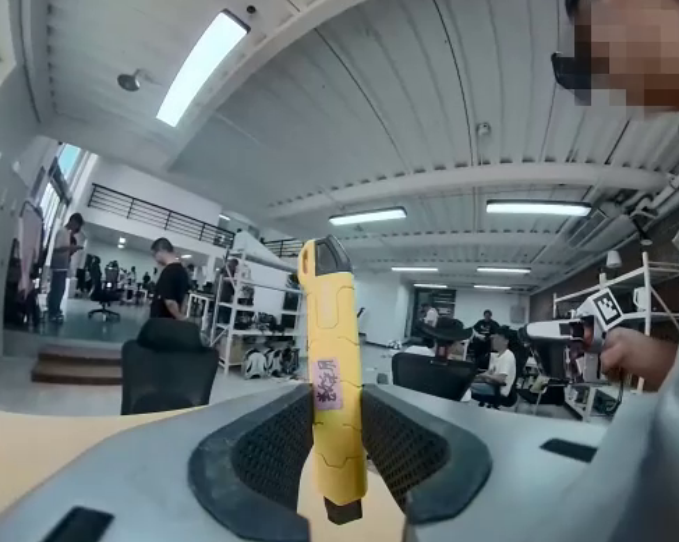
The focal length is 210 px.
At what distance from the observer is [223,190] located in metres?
3.06

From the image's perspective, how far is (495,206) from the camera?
6.620 feet

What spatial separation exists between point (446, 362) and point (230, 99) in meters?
2.76

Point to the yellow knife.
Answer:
(333,375)

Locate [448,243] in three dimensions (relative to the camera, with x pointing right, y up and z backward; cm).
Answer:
(215.0, 56.8, -393.4)

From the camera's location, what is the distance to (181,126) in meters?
1.69

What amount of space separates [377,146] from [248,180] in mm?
1952

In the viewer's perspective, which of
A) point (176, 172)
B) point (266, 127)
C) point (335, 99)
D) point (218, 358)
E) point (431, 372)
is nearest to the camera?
point (218, 358)

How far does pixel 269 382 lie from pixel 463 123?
3788 mm

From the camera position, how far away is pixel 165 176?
234.5 cm

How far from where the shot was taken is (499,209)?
2024mm

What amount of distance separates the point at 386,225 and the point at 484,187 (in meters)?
1.99

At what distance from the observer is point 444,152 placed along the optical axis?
192.5cm

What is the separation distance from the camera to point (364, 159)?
226.5cm

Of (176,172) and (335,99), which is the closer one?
(335,99)

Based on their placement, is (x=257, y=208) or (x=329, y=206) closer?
(x=329, y=206)

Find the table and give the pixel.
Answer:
(24, 443)

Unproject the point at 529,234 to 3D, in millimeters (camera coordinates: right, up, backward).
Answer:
(3376, 691, -3041)

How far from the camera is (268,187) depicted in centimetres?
307.7
